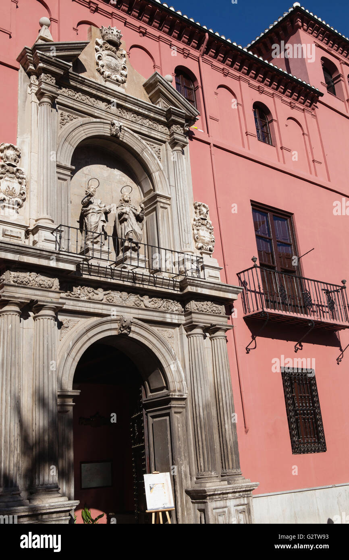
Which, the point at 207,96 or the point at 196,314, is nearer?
the point at 196,314

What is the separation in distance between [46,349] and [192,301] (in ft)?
10.4

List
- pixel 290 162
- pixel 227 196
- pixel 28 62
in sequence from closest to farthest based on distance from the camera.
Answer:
1. pixel 28 62
2. pixel 227 196
3. pixel 290 162

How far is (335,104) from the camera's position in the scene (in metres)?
17.1

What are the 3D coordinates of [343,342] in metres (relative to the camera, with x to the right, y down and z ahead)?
(4.19, 1.55, 13.48)

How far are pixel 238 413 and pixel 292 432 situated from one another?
1524 millimetres

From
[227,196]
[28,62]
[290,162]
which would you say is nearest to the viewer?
[28,62]

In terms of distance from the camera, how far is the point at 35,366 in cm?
791

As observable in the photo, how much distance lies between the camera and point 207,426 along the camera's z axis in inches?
375

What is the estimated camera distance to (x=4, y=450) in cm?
725

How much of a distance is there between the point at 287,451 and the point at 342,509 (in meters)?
2.01

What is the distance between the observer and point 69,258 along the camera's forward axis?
8.46 m

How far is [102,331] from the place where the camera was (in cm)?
901

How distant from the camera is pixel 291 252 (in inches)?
531

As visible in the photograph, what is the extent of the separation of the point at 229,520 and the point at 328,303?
6065mm

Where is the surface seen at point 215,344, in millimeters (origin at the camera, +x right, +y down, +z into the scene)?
(770, 1210, 10258)

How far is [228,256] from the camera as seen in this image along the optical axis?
11.8 metres

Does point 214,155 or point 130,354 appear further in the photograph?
point 214,155

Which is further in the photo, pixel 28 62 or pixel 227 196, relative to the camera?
pixel 227 196

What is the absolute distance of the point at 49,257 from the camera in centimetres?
824

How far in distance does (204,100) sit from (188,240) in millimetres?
4225

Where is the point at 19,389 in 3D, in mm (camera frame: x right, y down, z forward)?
(-2182, 1547, 7672)
